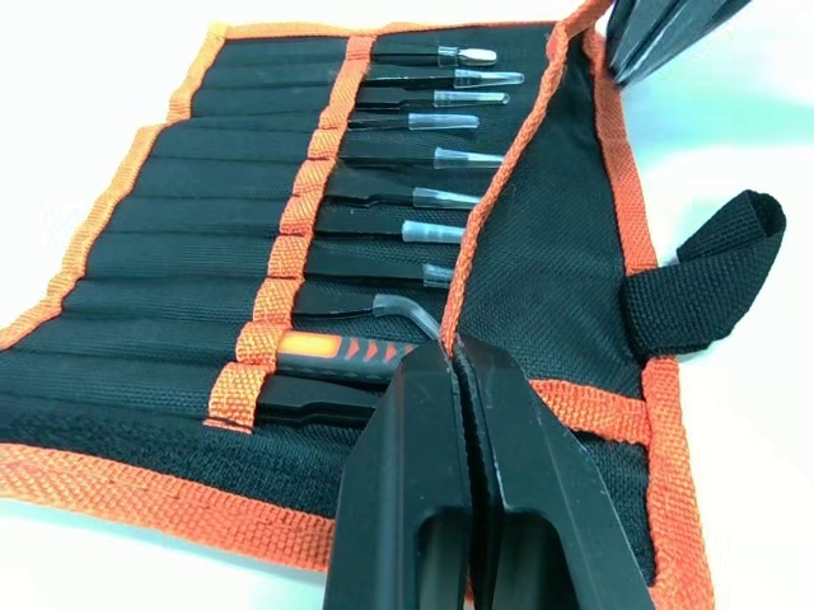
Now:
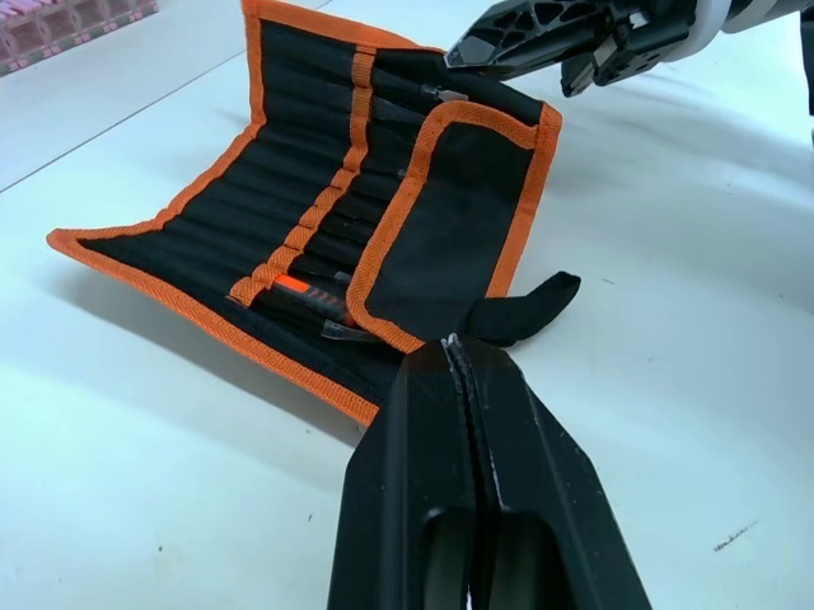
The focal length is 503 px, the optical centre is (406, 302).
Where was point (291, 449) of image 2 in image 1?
out of view
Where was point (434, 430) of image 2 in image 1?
on the gripper
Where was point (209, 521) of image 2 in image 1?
out of view
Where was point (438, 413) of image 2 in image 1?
on the gripper
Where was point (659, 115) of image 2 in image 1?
out of view
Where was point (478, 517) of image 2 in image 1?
on the gripper
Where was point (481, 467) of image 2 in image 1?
on the gripper
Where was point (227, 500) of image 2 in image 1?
out of view
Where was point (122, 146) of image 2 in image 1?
out of view
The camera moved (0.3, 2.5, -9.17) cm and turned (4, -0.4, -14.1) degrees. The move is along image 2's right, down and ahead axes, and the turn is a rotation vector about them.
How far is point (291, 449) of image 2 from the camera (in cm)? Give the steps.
Match in image 1: out of view, so can't triangulate
Depth by eye ≈ 16.1 cm
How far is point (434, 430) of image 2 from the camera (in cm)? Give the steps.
Match in image 1: it moves with the camera, so can't triangulate
Depth by eye ≈ 6.7 cm
